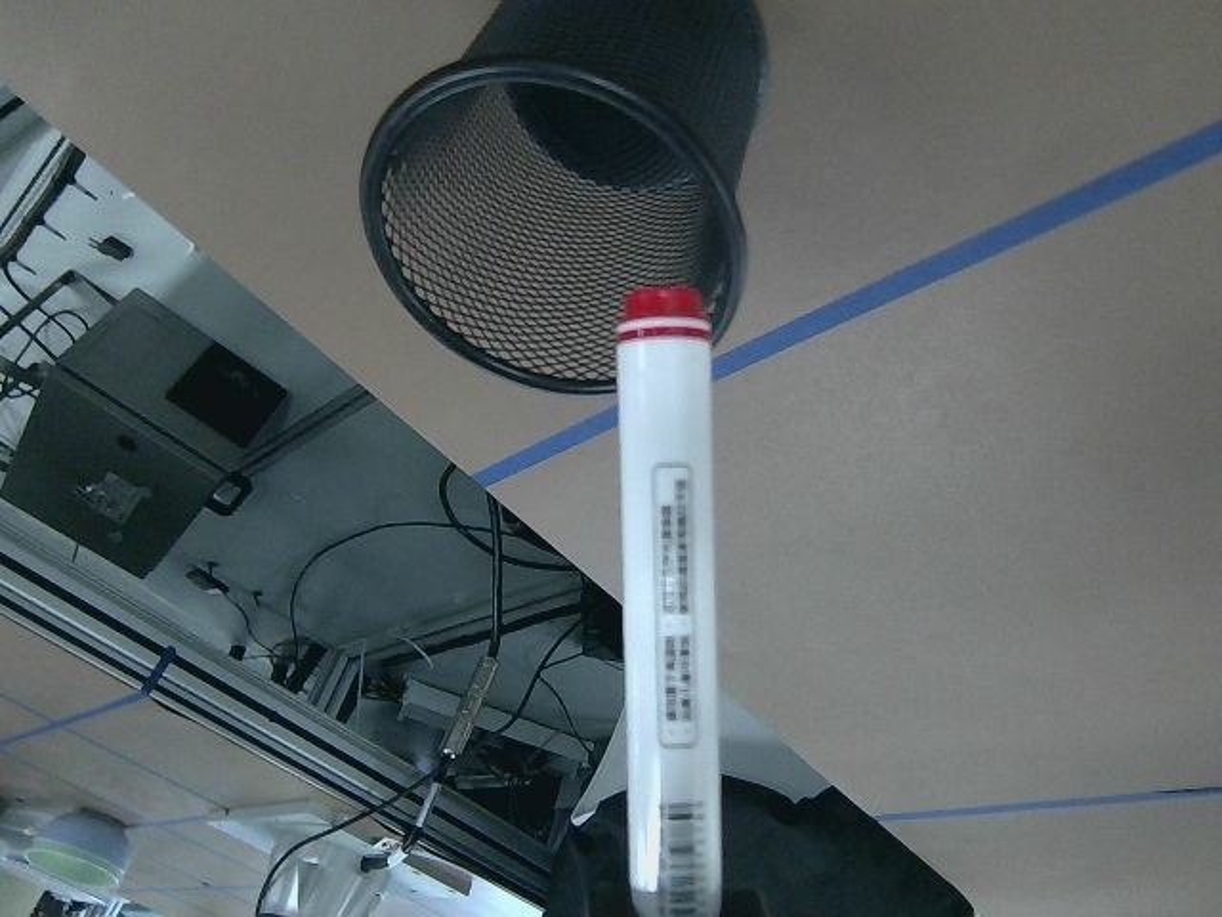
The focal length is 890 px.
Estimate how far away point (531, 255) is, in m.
0.266
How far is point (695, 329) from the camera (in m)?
0.131
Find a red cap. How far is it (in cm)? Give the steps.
Location: (655, 300)
Endpoints: (627, 303), (701, 303)
Span in the image = 701 − 627 = 74 px
Physical span ≈ 1.1 cm
Distance from the camera = focal length × physical span / span in the image = 890 × 1.1 / 74 = 13.2 cm
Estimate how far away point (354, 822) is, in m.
0.978
